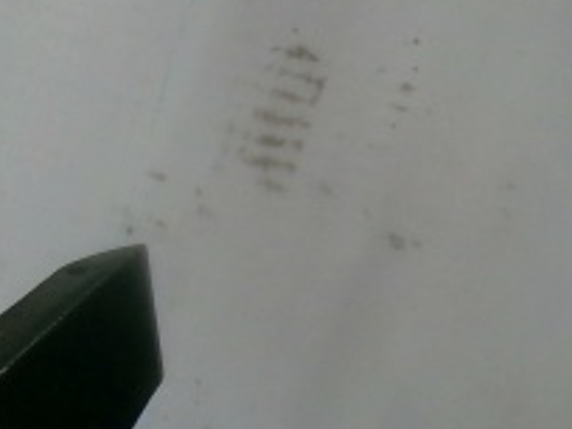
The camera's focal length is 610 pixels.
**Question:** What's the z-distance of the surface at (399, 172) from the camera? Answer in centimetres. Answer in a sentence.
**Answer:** Along the camera's viewing axis, the surface at (399, 172) is 29.5 cm out.

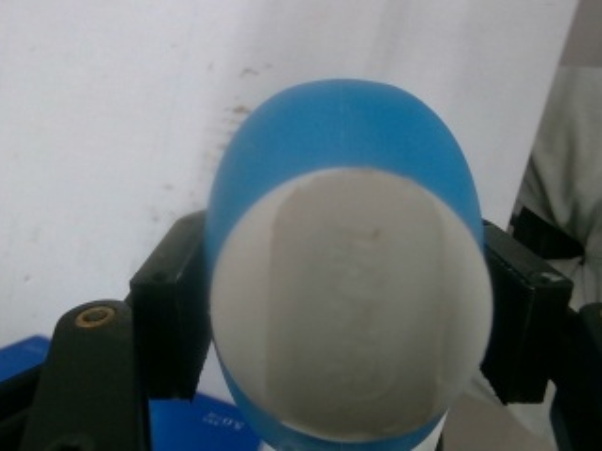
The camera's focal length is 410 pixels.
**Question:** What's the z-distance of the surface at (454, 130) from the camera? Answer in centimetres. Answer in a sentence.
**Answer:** Along the camera's viewing axis, the surface at (454, 130) is 33.3 cm out.

